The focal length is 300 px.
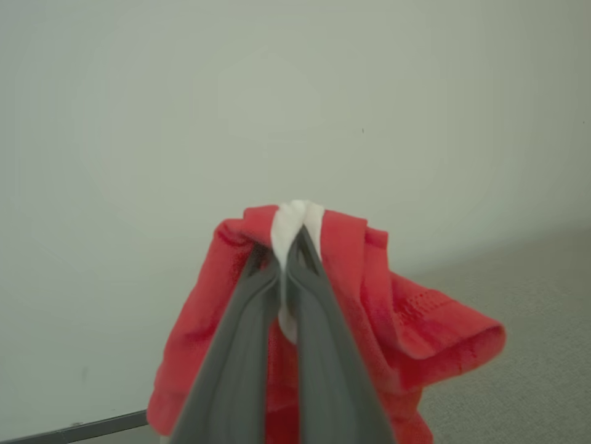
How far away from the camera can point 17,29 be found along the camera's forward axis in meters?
0.284

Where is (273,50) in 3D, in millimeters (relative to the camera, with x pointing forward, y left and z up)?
(373, 27, 210)

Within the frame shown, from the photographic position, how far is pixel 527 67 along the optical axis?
0.456 m

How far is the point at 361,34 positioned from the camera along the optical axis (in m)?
0.391

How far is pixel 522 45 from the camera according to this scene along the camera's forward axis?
0.442 meters

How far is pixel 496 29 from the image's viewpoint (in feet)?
1.397

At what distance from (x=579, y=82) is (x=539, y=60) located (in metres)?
0.096

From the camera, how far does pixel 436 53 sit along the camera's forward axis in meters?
0.422

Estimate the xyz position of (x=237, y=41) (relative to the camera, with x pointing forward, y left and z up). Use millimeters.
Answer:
(357, 68, 215)

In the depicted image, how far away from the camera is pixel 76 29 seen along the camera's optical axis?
30.3 cm

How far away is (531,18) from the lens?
1.410ft

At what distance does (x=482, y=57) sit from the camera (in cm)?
43.6

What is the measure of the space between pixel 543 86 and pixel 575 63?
0.058m

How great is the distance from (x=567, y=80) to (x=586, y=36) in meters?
0.063

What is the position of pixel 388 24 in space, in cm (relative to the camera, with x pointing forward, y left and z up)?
(39.3, -11.7, 24.8)
